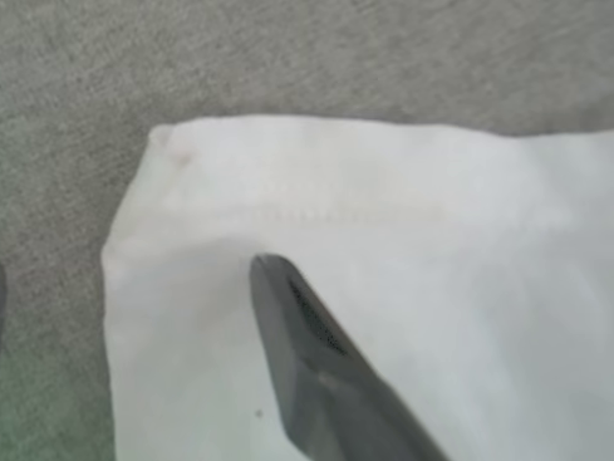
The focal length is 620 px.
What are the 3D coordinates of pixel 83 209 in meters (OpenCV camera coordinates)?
(-0.041, -0.004, 0.111)

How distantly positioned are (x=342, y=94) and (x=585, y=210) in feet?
0.16

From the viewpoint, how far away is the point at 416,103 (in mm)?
132

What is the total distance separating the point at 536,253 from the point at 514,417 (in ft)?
0.10

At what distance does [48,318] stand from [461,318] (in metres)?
0.07

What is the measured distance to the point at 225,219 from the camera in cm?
10.9

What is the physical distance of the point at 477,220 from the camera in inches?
4.83

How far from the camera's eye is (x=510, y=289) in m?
0.12

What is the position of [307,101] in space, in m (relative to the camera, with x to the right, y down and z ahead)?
(0.000, -0.025, 0.124)

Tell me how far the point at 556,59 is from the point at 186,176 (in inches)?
3.27

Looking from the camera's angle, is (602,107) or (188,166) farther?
(602,107)

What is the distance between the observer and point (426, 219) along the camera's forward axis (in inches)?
4.72

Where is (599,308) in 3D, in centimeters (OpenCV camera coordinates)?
(5.0, 1.3, 12.7)

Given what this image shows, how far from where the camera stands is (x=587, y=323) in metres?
0.13

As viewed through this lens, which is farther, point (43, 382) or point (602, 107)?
point (602, 107)

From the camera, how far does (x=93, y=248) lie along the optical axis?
0.366 ft

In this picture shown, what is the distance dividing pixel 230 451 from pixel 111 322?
0.03 m

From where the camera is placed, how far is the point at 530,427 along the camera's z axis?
12.1 centimetres

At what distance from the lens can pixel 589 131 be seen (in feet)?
0.47

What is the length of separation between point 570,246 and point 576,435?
0.03 meters
